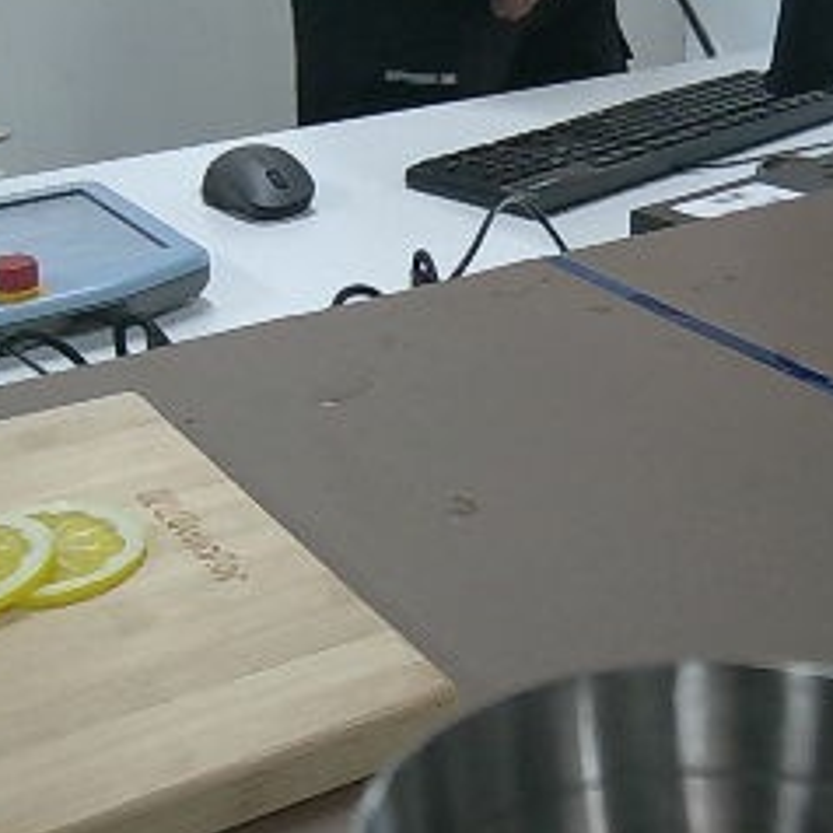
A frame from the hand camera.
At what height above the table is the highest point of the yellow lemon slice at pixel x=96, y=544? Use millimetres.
19 mm
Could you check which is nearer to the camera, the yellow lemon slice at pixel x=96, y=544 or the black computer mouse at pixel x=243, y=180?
the yellow lemon slice
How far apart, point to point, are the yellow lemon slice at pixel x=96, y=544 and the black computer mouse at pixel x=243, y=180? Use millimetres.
770 mm
